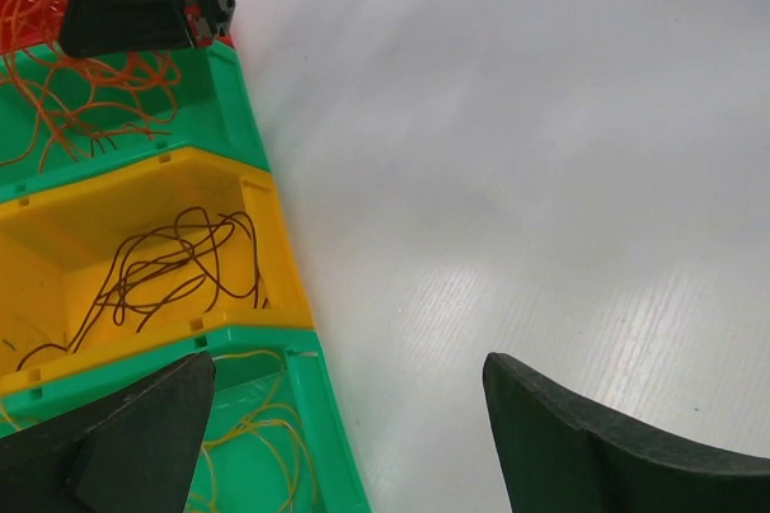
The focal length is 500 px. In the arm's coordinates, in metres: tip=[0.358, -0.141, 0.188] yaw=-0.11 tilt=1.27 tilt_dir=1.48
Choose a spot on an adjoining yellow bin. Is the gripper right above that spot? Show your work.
Adjoining yellow bin: pixel (46, 246)
Where the gripper would land: (384, 437)
Gap right in the image ≈ -0.217 m
Gap up in the image ≈ 0.120 m
Image right, in the arm's axes = (cos(yaw), sin(yaw)) = (cos(-0.11), sin(-0.11)) = (0.994, -0.110)
Image up, in the arm's axes = (-sin(yaw), cos(yaw)) = (0.110, 0.994)
Move = gap right × image right + gap up × image up = -0.217 × (0.994, -0.110) + 0.120 × (0.110, 0.994) = (-0.202, 0.143) m
Goal = tip + move = (0.358, -0.141) + (-0.202, 0.143) = (0.156, 0.002) m
Length of the move = √((-0.202)² + 0.143²) = 0.247 m
Lined up (within 0.02 m)? 0.247 ≥ 0.02, so no
